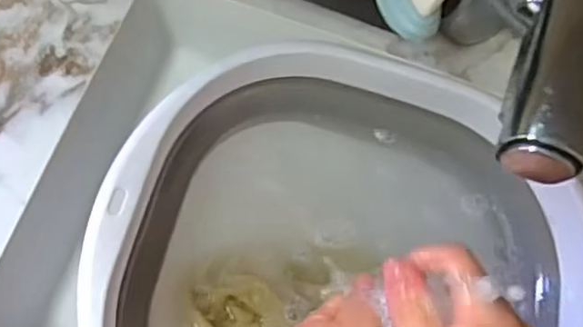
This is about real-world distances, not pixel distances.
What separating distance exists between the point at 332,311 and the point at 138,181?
15.6 centimetres

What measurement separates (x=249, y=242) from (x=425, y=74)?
192 mm

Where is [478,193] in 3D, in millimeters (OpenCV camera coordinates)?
(147, 21, 522)

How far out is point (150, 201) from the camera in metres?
0.44

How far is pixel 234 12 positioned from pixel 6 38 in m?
0.18

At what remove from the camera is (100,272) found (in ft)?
1.28

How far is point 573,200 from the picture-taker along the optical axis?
0.47 m

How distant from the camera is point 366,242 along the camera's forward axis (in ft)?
1.65

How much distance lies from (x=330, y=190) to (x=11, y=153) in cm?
25.5

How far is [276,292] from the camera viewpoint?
1.592 ft

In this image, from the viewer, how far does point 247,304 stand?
1.573 feet

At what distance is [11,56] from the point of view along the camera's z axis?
43.4 cm

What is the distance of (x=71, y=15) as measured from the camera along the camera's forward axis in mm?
447

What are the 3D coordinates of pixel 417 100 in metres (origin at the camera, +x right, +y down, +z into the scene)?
(0.098, -0.052, 0.502)

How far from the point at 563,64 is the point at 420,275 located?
0.13m

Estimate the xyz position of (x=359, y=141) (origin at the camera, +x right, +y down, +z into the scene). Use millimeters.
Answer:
(54, -20, 519)

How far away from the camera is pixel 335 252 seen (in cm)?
49.9
